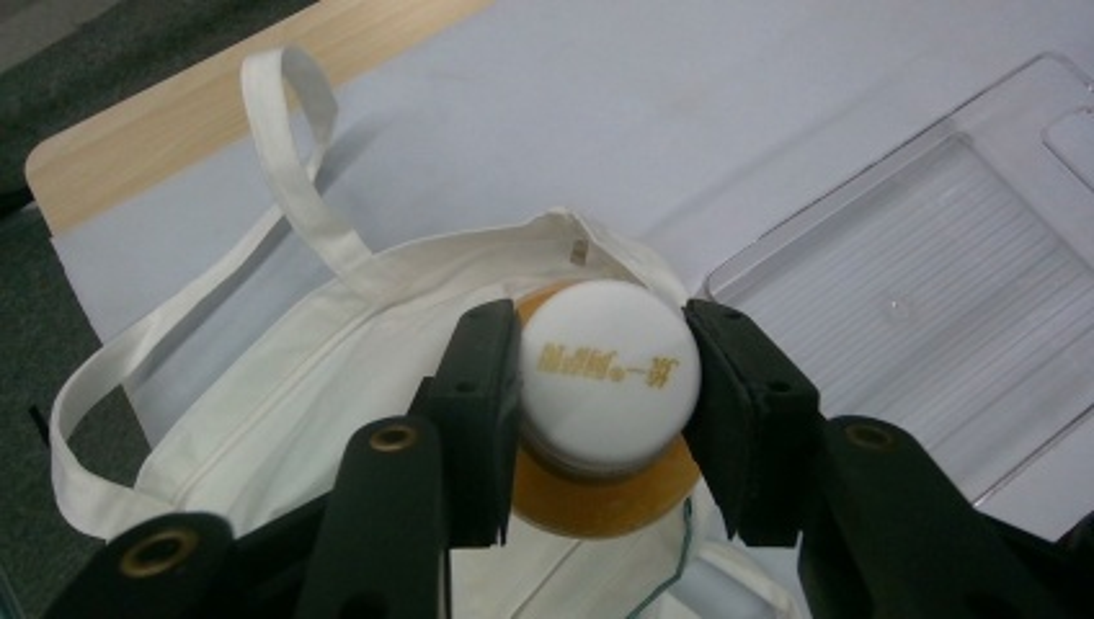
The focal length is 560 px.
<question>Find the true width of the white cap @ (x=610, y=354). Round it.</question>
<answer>Around 3 cm, I'd say.</answer>
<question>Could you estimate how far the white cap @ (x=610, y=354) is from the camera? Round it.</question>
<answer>Its depth is about 9 cm.</answer>
